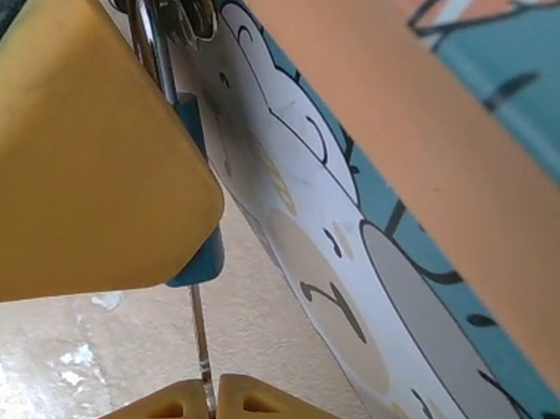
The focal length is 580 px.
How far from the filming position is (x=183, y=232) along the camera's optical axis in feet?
0.237

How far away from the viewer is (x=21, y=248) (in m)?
0.055

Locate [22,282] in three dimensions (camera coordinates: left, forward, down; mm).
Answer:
(27, 58, 8)

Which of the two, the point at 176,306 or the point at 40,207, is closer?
the point at 40,207

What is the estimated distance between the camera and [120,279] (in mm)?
70

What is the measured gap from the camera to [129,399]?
0.145 metres

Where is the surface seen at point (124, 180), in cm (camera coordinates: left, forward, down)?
(1.6, 6.0, -0.3)

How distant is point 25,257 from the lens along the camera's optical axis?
57 mm

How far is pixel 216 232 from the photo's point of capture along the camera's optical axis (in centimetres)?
8.0

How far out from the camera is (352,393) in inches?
5.36

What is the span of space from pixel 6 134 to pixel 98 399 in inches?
4.56

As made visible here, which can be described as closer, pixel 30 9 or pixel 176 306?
pixel 30 9

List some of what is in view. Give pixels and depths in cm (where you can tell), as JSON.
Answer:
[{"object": "small blue padlock", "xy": [198, 255], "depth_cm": 7.8}, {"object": "bear-print box", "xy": [452, 142]}, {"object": "key", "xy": [203, 343]}]

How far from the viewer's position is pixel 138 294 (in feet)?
0.497

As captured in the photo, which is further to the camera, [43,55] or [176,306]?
[176,306]

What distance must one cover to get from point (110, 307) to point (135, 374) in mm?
19
